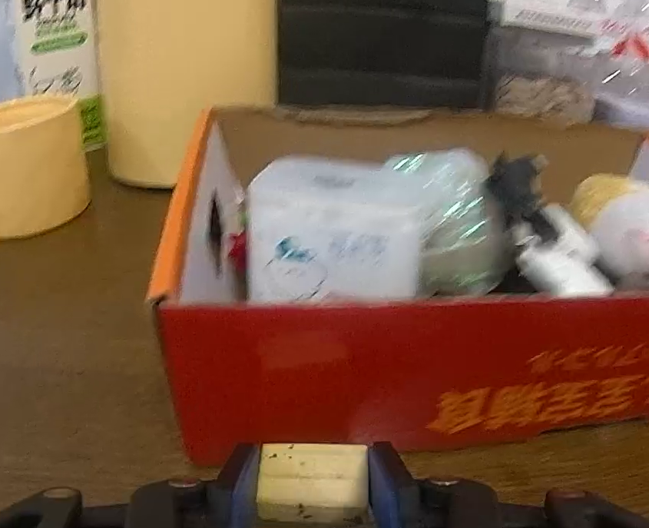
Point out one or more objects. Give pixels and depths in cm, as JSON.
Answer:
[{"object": "red box", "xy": [473, 370], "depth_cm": 17.7}, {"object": "pale yellow block", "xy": [313, 484], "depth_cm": 12.8}]

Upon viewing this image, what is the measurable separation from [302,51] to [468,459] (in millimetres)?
415

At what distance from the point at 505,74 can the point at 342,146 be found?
235 millimetres

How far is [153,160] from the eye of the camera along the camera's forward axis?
0.401 m

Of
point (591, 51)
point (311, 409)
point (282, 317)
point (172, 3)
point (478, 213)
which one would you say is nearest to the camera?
point (282, 317)

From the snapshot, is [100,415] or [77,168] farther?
[77,168]

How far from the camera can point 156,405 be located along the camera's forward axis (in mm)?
219

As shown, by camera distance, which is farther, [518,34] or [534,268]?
[518,34]

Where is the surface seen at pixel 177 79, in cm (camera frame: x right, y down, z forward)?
(-10.1, -12.9, 37.4)

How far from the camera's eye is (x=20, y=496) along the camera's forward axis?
0.173 metres

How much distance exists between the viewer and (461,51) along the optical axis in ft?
1.628

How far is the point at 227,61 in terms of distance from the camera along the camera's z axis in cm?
38.3

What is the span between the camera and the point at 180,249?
0.607ft

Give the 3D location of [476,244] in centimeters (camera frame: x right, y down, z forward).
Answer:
(6.0, -0.8, 22.2)

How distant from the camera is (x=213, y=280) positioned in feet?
0.739

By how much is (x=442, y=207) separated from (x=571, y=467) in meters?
0.112

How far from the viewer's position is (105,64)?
385 mm

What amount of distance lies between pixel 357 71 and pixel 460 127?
178 mm
